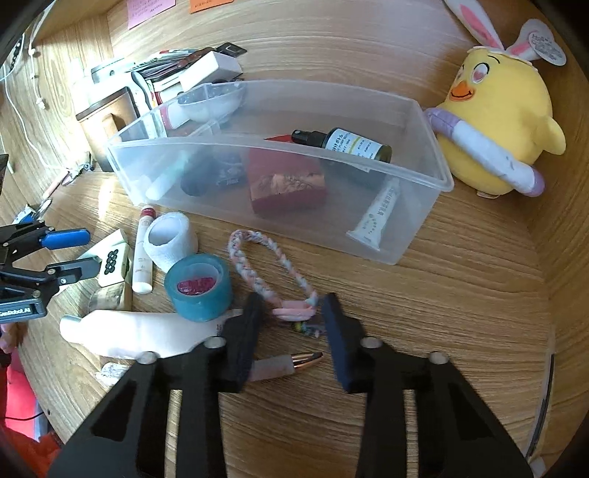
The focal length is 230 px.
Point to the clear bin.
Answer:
(412, 228)

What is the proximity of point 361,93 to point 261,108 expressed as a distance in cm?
11.6

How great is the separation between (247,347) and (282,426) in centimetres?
5.4

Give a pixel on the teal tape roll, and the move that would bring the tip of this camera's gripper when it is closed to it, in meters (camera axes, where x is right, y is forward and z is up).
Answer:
[199, 291], offset (-0.051, -0.014, 0.011)

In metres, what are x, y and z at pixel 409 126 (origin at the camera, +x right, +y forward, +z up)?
(0.114, 0.174, 0.112)

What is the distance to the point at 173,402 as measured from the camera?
9.2 centimetres

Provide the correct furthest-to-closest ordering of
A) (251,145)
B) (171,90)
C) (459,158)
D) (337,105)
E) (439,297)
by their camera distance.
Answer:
(171,90), (337,105), (459,158), (439,297), (251,145)

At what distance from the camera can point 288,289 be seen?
0.137 m

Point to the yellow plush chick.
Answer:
[504, 110]

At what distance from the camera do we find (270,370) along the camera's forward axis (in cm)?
10.0

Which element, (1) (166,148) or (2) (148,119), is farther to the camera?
(2) (148,119)

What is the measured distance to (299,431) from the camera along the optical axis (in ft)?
0.277

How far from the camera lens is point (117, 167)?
0.158 m

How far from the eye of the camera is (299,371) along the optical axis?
10.6 cm

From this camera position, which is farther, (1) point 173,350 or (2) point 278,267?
(2) point 278,267

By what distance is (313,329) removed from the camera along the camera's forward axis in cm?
11.8

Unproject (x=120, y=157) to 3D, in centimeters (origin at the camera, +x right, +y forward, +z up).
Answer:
(-14.5, 14.4, 7.4)

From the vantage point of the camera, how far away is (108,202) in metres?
0.210

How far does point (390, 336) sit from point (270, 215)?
106mm

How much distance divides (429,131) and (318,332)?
0.483ft
